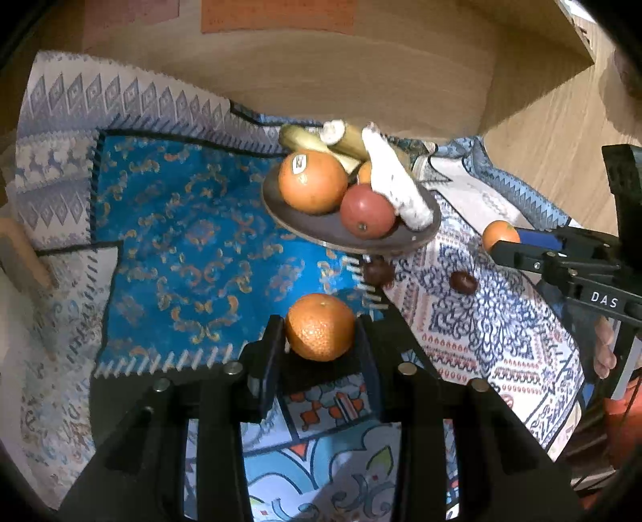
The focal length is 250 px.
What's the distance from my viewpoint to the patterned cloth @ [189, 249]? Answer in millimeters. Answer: Seen from the camera, the patterned cloth @ [189, 249] lies at a depth of 193 millimeters.
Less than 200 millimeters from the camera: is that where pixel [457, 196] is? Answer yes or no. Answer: No.
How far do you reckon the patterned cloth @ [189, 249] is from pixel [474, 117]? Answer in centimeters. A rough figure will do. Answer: A straight line from the patterned cloth @ [189, 249] to pixel [474, 117] would be 55 centimeters long.
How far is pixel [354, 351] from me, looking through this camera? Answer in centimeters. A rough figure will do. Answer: Pixel [354, 351] lies at roughly 15 centimeters from the camera.
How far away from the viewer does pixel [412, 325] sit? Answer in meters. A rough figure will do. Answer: The distance from the camera to pixel [412, 325] is 0.17 meters.
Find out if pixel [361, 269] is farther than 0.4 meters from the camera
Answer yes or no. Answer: No.
